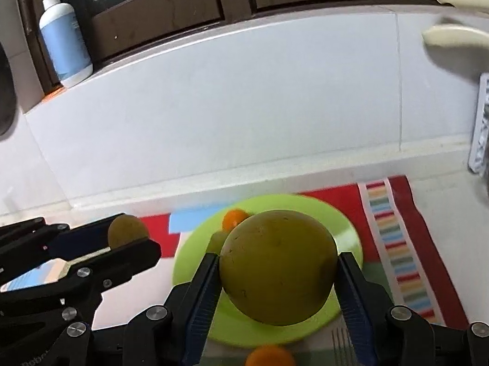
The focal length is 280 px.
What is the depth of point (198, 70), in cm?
32.5
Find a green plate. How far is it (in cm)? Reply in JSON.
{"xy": [231, 327], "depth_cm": 25.2}
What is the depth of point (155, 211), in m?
0.43
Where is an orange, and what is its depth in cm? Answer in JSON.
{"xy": [269, 365], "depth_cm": 19.6}
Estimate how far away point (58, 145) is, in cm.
37.3
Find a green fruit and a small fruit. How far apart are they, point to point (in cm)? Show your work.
Green fruit: at (280, 259), depth ≈ 9.9 cm
Small fruit: at (126, 227), depth ≈ 14.7 cm
Difference in the image plane ≈ 8.9 cm
Depth difference = 14.7 - 9.9 = 4.8 cm
Distance = sqrt(difference in the image plane^2 + depth difference^2) = sqrt(8.9^2 + 4.8^2) = 10.1 cm
